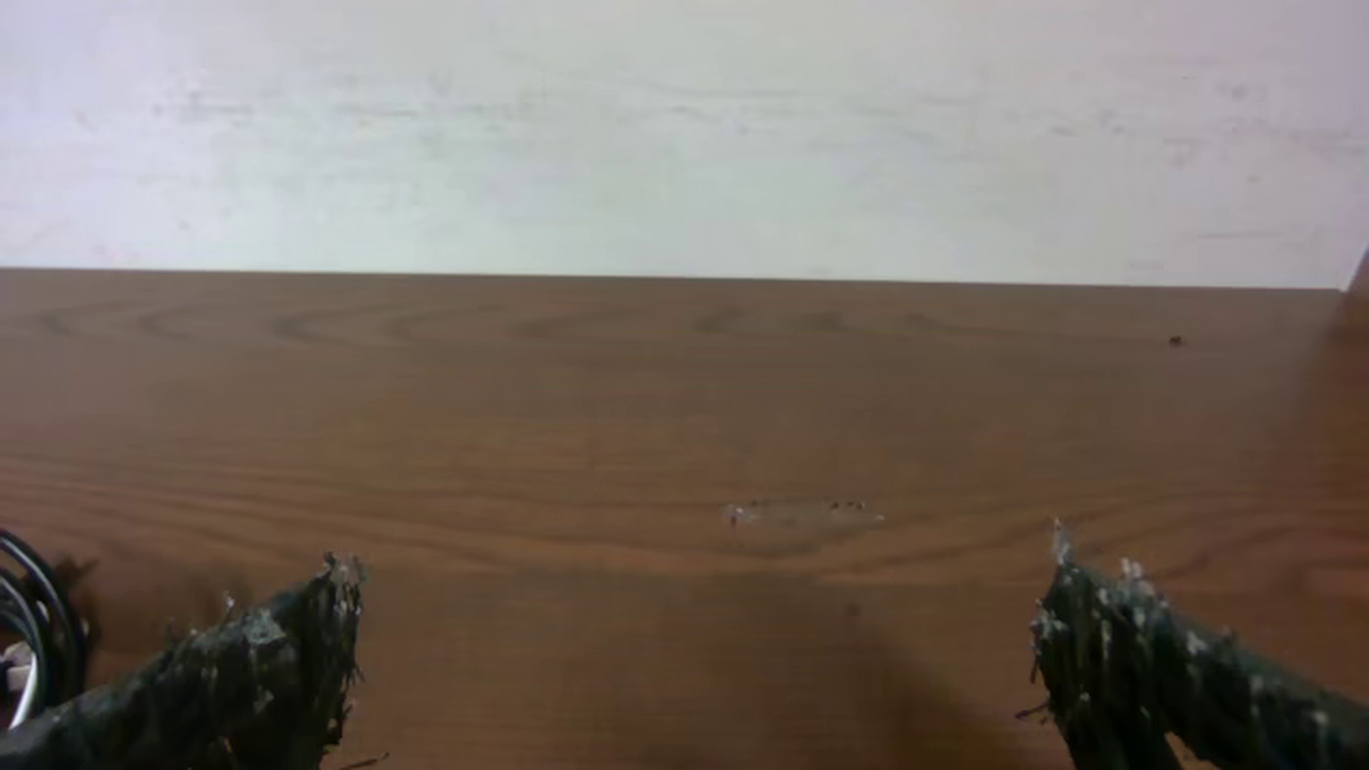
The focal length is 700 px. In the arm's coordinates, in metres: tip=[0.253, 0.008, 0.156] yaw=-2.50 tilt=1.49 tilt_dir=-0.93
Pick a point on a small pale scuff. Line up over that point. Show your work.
Small pale scuff: at (803, 514)
Going straight down, the gripper lands: below the image
Gap right in the image ≈ 0.060 m
Gap up in the image ≈ 0.214 m
Image right, in the arm's axes = (cos(yaw), sin(yaw)) = (cos(-2.50), sin(-2.50)) = (-0.801, -0.598)
Image up, in the arm's axes = (-sin(yaw), cos(yaw)) = (0.598, -0.801)
Move = gap right * image right + gap up * image up = 0.060 * (-0.801, -0.598) + 0.214 * (0.598, -0.801) = (0.080, -0.207) m
Goal = tip + move = (0.253, 0.008) + (0.080, -0.207) = (0.333, -0.199) m
Length of the move = sqrt(0.080^2 + (-0.207)^2) = 0.222 m
Lined up before moving (within 0.02 m)? 0.222 >= 0.02, so no
